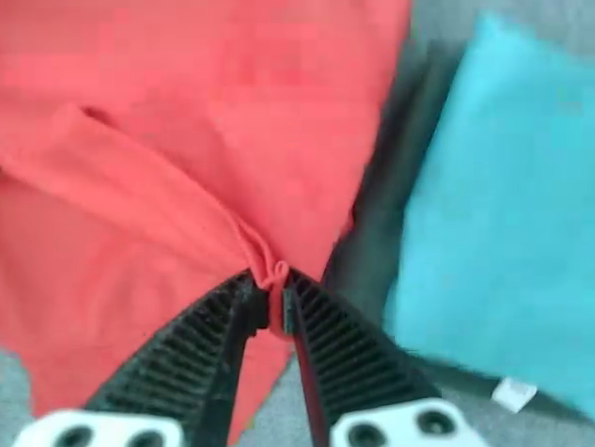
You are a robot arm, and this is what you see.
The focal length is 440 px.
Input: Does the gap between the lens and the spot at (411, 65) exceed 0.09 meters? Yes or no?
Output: Yes.
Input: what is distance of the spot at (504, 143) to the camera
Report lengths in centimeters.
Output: 17.3 centimeters.
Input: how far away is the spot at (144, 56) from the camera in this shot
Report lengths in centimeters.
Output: 17.3 centimeters.
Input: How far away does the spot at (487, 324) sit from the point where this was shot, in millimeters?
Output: 186 millimeters.
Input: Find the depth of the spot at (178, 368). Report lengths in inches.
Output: 3.6 inches.
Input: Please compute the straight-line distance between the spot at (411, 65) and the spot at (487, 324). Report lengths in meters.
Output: 0.114 meters.
